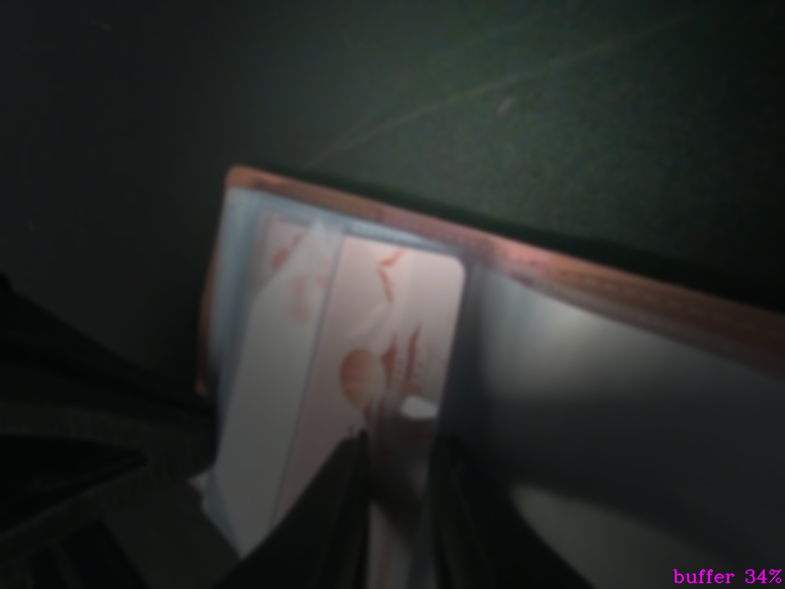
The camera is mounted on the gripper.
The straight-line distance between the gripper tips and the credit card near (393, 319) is 29 mm.
